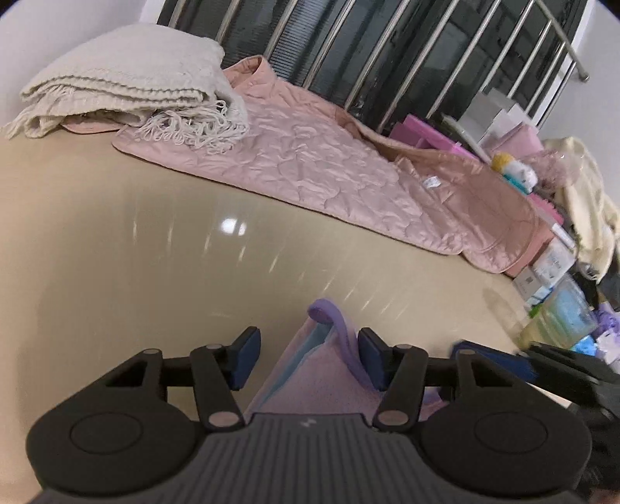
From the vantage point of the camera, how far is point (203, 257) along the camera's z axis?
0.668 ft

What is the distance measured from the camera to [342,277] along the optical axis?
25.6 centimetres

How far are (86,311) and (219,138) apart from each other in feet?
0.842

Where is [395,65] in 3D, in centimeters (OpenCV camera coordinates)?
(26.5, -61.3, 71.5)

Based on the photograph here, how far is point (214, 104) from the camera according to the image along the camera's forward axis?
0.314 meters

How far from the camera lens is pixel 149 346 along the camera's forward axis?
0.137 m

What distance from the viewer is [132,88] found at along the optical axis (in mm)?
248

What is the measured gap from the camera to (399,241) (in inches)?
14.20

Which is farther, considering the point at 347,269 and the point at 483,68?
the point at 483,68

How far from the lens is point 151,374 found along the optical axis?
74 millimetres

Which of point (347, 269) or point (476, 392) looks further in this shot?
point (347, 269)

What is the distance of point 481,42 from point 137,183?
1.054 metres

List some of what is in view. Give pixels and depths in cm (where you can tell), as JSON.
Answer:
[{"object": "purple strap", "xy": [341, 337]}, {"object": "folded cream blanket", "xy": [128, 85], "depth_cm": 24.3}, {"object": "pink quilted cover", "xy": [329, 171], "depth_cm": 42.2}]

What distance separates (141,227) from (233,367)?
155 millimetres

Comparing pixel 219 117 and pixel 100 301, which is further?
pixel 219 117

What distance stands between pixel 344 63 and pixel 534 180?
0.571 m

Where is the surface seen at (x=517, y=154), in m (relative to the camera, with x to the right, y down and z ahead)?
(0.539, -0.283, 0.569)

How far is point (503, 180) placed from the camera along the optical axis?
1.565ft
